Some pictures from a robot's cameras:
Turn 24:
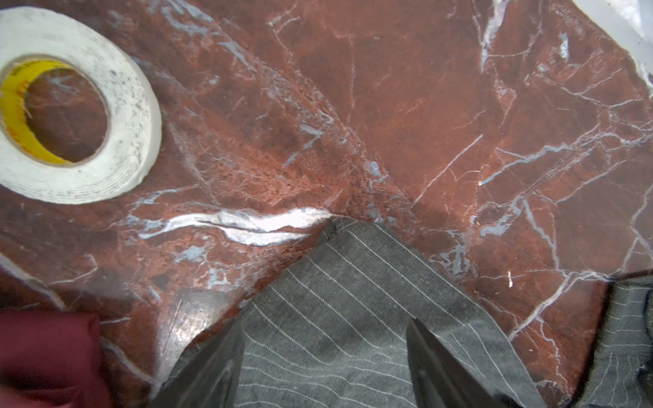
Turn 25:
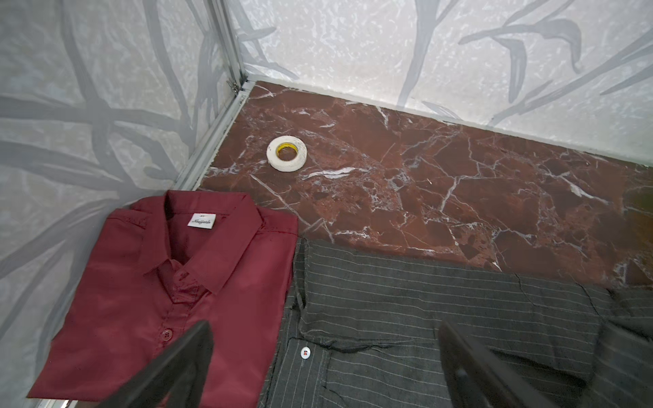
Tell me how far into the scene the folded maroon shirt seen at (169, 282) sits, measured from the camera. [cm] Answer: 30.0 cm.
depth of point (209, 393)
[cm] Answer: 25.4 cm.
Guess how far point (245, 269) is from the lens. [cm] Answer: 30.7 cm.
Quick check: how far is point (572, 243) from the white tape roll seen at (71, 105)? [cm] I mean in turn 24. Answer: 31.0 cm.
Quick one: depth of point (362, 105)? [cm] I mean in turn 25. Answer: 50.4 cm.
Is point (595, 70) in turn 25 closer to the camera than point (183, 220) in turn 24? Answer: No.
